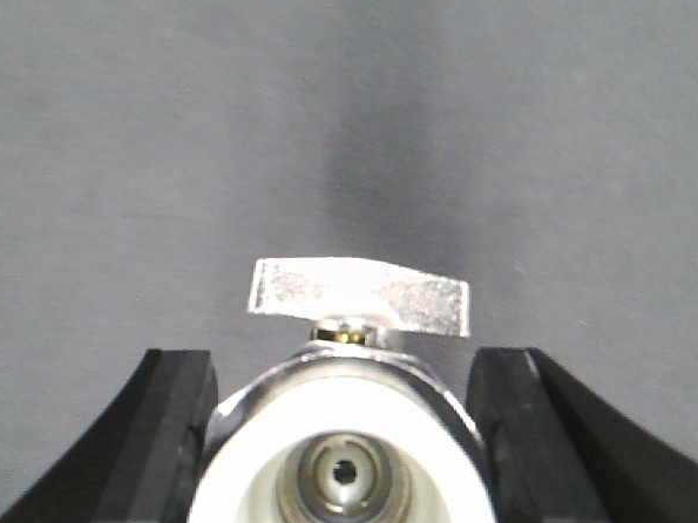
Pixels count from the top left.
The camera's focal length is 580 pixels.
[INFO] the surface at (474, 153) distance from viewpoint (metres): 0.338
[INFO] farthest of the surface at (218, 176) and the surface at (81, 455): surface at (218, 176)
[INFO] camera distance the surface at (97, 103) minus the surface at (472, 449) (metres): 0.240
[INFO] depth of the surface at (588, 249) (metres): 0.334
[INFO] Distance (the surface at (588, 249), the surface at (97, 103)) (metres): 0.298
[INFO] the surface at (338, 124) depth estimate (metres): 0.338
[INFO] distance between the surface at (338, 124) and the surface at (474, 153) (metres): 0.081
